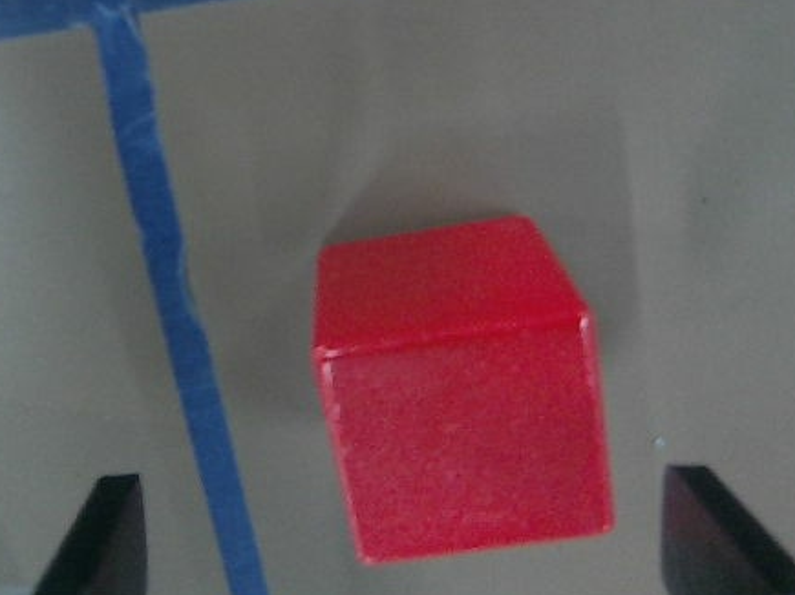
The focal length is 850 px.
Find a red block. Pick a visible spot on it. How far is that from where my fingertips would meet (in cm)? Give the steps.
Where the fingertips would meet: at (395, 489), depth ≈ 16.0 cm
Red block: at (454, 333), depth ≈ 14.7 cm
Forward = object depth − fingertip depth = 14.7 − 16.0 = -1.3 cm
Right of the fingertips ≈ 0.9 cm
Down from the fingertips ≈ -3.2 cm
Straight-line distance = √(forward² + right² + down²) = √((-1.3)² + 0.9² + (-3.2)²) = 3.6 cm
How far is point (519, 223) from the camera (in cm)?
18.5
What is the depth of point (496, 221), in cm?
18.9
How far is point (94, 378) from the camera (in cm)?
20.4
